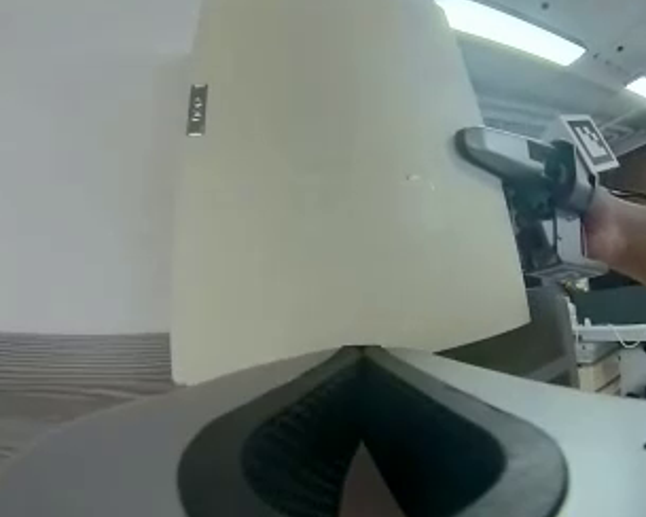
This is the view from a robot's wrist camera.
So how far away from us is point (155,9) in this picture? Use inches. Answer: 11.4
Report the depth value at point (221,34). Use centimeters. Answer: 19.4
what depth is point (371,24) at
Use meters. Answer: 0.223
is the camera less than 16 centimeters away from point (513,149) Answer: No
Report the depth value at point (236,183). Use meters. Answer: 0.191
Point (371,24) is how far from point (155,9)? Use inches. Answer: 10.8
